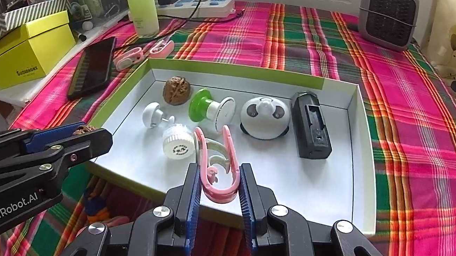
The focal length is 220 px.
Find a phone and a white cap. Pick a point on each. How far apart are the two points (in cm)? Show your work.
Phone: at (91, 75), depth ≈ 28.9 cm
White cap: at (179, 144), depth ≈ 16.9 cm
Difference in the image plane ≈ 18.6 cm
Depth difference = 28.9 - 16.9 = 12.0 cm
Total distance = √(difference in the image plane² + depth difference²) = √(18.6² + 12.0²) = 22.1 cm
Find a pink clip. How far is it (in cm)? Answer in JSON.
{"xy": [208, 171], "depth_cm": 11.3}
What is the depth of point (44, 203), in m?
0.068
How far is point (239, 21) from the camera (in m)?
0.383
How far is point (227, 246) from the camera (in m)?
0.131
